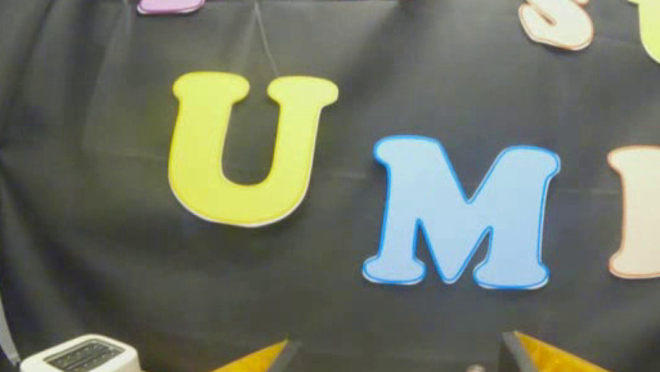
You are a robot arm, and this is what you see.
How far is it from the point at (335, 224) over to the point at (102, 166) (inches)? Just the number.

21

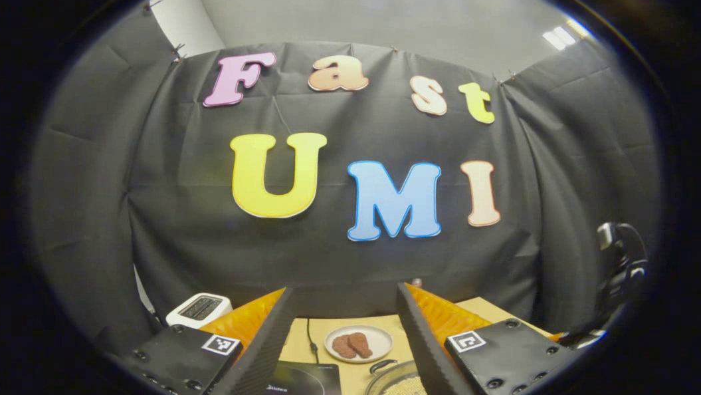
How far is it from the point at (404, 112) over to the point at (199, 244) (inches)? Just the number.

40

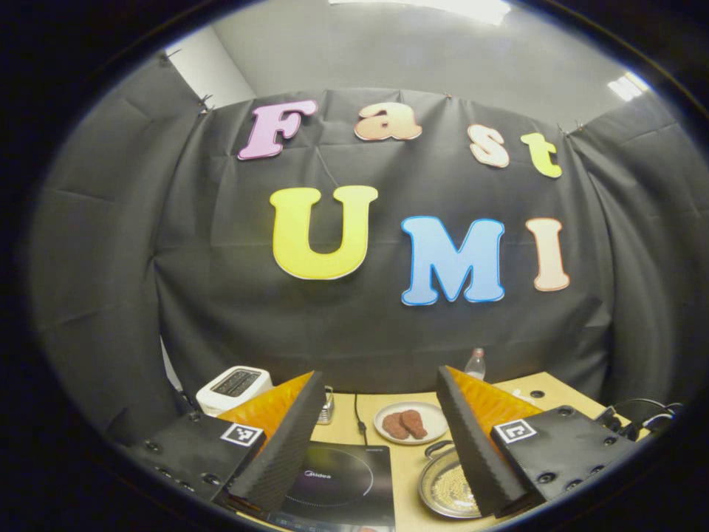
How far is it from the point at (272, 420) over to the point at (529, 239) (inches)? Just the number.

37

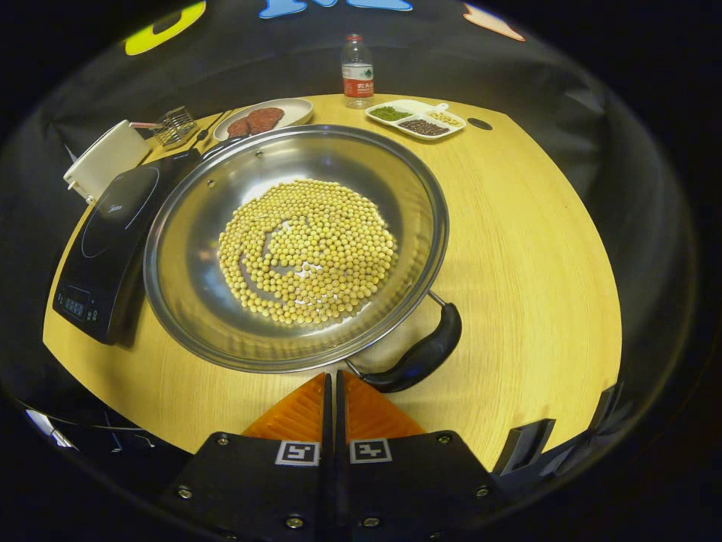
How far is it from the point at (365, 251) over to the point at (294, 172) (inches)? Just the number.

5

